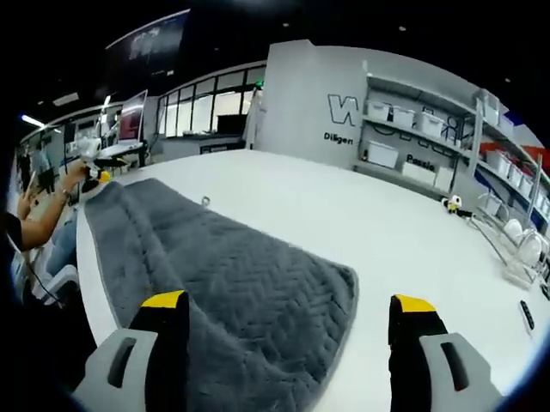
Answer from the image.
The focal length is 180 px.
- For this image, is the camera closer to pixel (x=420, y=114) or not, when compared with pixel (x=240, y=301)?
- no
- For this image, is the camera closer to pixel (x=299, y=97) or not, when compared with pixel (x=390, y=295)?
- no
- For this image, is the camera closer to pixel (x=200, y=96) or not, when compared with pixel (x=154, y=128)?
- yes
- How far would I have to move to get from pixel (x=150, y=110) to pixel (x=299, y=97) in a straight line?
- I'd say 6.02 m.
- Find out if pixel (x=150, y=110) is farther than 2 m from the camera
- yes
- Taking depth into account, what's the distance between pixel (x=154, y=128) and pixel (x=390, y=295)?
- Straight line: 7.81 m.
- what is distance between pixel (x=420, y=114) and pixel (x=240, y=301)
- ~2.34 m
